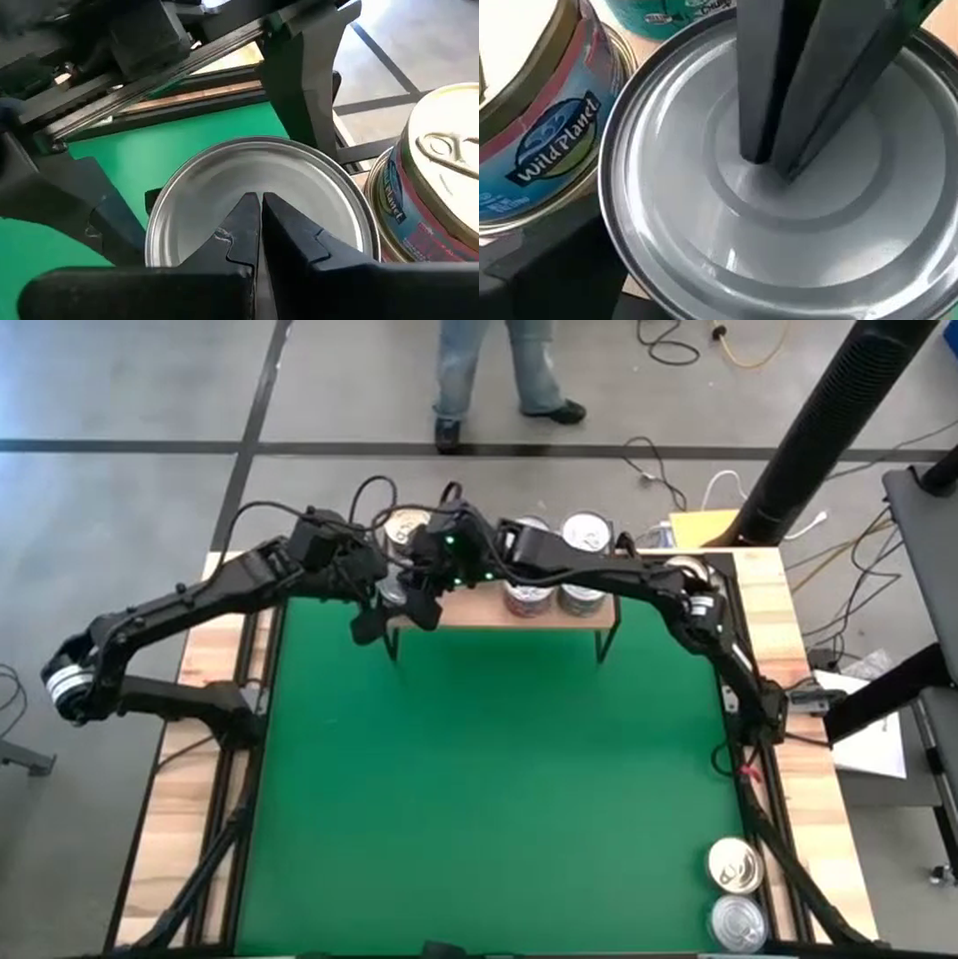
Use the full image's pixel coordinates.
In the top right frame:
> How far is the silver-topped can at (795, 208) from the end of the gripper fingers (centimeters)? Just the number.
3.2
